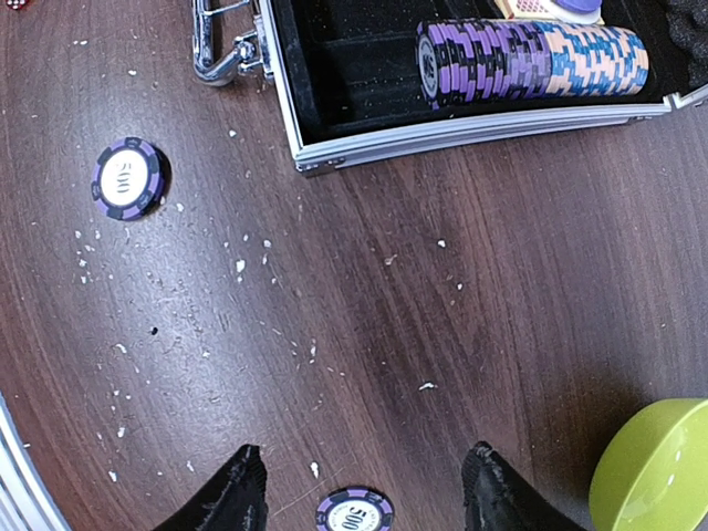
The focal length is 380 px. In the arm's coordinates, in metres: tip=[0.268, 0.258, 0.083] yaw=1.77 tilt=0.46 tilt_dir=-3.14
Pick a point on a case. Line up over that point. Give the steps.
Case: pixel (337, 58)
Going straight down, the gripper lands at: (349, 388)
Error right in the picture ≈ -0.004 m
Error up in the picture ≈ 0.148 m
Picture right, in the arm's axes = (cos(yaw), sin(yaw)) = (cos(1.77), sin(1.77)) = (-0.198, 0.980)
Picture up, in the arm's axes = (-sin(yaw), cos(yaw)) = (-0.980, -0.198)
Move = error right × picture right + error up × picture up = -0.004 × (-0.198, 0.980) + 0.148 × (-0.980, -0.198) = (-0.144, -0.033) m
Goal = tip + move = (0.268, 0.258) + (-0.144, -0.033) = (0.124, 0.225) m
Length of the move = √((-0.144)² + (-0.033)²) = 0.148 m
Lined up to begin with (within 0.02 m)? 0.148 ≥ 0.02, so no
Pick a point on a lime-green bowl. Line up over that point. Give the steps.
Lime-green bowl: pixel (649, 480)
Going straight down, the gripper lands at: (349, 388)
Error right in the picture ≈ 0.195 m
Error up in the picture ≈ -0.089 m
Picture right, in the arm's axes = (cos(yaw), sin(yaw)) = (cos(1.77), sin(1.77)) = (-0.198, 0.980)
Picture up, in the arm's axes = (-sin(yaw), cos(yaw)) = (-0.980, -0.198)
Move = error right × picture right + error up × picture up = 0.195 × (-0.198, 0.980) + (-0.089) × (-0.980, -0.198) = (0.049, 0.209) m
Goal = tip + move = (0.268, 0.258) + (0.049, 0.209) = (0.317, 0.467) m
Length of the move = √(0.049² + 0.209²) = 0.215 m
Lined up to begin with (within 0.02 m)? 0.215 ≥ 0.02, so no
